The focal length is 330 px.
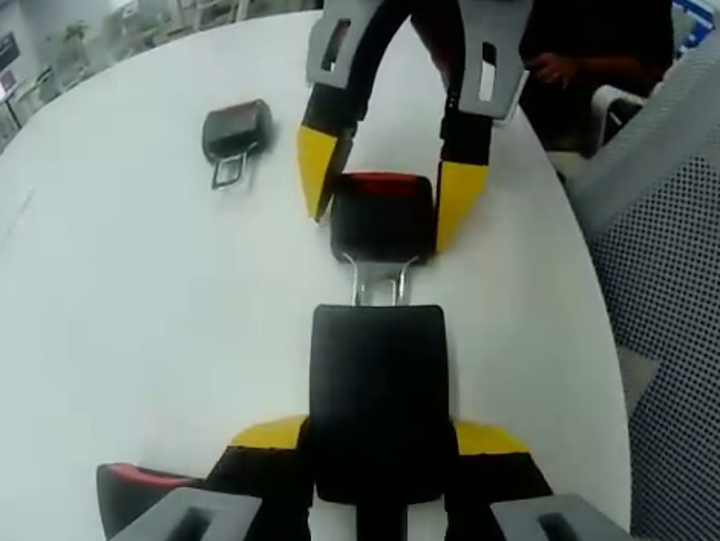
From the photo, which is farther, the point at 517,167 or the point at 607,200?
the point at 517,167

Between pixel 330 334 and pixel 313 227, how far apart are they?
77 mm

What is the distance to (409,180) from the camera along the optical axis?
0.514 feet

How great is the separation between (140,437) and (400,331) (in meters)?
0.138

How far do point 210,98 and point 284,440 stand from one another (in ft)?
1.031

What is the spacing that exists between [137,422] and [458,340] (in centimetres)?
16.6

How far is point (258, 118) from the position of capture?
20.4 cm

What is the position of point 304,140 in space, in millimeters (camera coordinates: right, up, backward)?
(-28, 63, -147)

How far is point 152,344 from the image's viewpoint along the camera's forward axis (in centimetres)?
14.3

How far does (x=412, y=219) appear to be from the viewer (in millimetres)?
150

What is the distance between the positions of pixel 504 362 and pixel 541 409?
0.030 m

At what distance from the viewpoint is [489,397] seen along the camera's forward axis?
12.9 cm

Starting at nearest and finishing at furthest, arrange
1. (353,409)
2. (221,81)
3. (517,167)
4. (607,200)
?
1. (353,409)
2. (607,200)
3. (517,167)
4. (221,81)

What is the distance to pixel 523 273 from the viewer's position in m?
0.161

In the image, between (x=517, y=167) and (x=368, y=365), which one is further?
(x=517, y=167)

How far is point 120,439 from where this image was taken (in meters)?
0.115

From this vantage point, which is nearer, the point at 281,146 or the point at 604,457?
the point at 604,457

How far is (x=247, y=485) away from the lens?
0.219 ft

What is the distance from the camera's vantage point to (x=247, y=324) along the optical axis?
0.149 metres

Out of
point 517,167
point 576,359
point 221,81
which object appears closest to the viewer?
point 576,359

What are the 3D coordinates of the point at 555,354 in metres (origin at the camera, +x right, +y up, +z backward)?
(0.097, -0.043, -0.136)

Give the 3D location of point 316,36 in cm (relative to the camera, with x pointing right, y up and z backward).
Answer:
(-2.3, 11.5, -12.8)

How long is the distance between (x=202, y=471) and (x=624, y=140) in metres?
0.301
